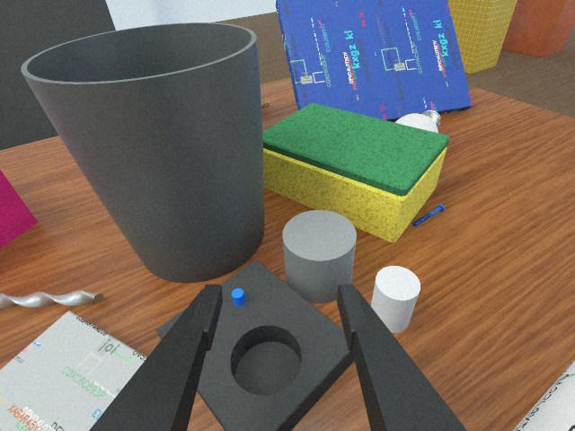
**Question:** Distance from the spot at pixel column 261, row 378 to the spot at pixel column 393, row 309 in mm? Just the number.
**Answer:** 62

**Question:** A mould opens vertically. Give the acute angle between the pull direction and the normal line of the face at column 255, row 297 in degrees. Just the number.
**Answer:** 0

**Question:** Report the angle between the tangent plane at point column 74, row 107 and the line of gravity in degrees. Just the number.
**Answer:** 2

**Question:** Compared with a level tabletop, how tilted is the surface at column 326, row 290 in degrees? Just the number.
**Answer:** 90

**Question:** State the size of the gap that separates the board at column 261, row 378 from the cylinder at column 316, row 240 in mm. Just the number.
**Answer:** 5

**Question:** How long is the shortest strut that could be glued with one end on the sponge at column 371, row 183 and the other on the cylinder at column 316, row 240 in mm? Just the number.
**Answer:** 26

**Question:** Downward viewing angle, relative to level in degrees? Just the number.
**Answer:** 40

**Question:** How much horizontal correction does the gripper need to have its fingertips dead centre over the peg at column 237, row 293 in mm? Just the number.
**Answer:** 30

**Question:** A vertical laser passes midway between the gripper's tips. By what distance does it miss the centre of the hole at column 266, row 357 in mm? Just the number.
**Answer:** 10

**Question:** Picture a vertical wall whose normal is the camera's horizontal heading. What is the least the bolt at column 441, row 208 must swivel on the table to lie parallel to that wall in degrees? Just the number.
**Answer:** 34

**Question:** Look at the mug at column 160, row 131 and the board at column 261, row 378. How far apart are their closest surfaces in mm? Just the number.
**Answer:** 12

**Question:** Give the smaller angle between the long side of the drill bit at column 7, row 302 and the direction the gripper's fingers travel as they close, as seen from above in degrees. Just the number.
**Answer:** 0

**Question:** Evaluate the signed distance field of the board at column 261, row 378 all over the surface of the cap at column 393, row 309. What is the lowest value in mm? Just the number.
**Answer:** 19

